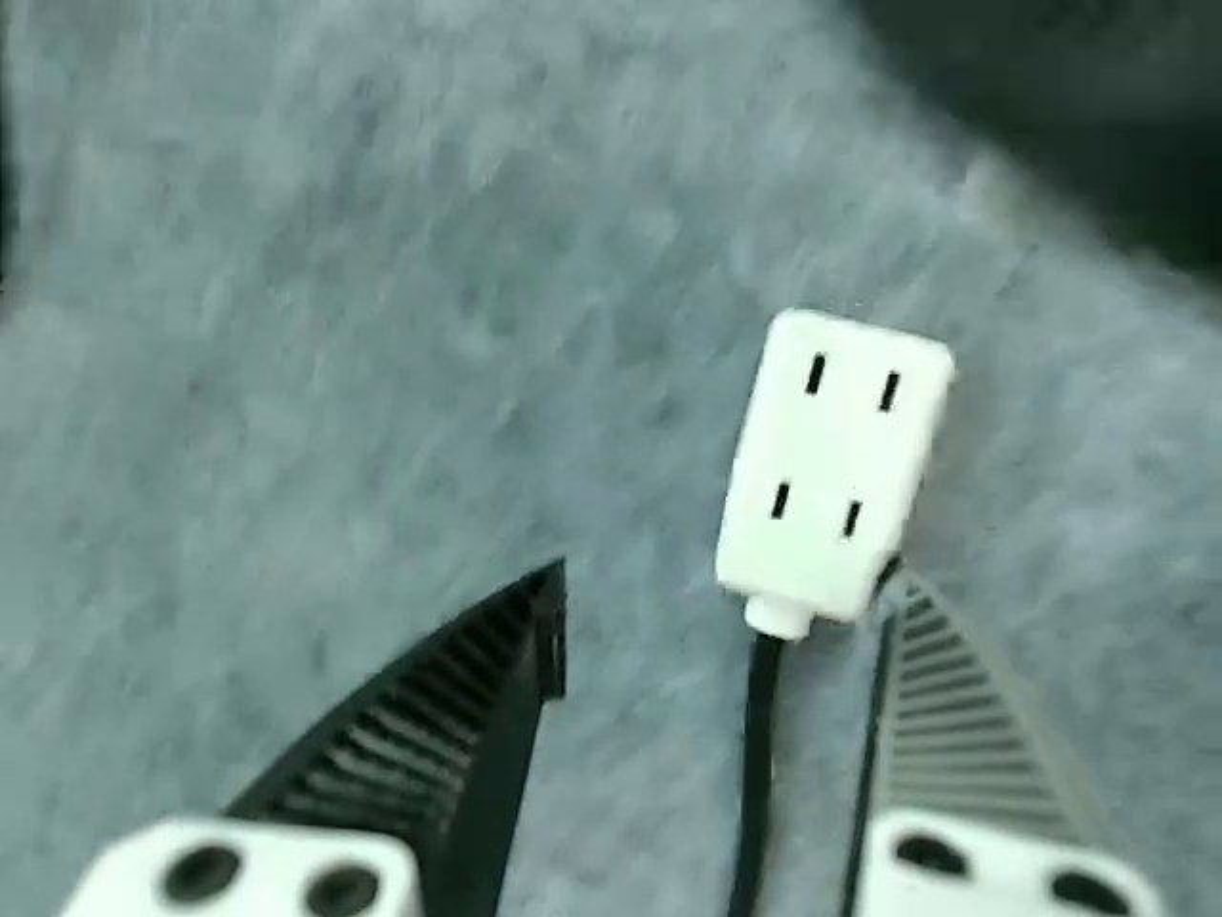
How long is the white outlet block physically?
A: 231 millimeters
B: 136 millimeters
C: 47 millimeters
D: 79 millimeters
C: 47 millimeters

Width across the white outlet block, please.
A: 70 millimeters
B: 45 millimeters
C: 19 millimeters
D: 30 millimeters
D: 30 millimeters

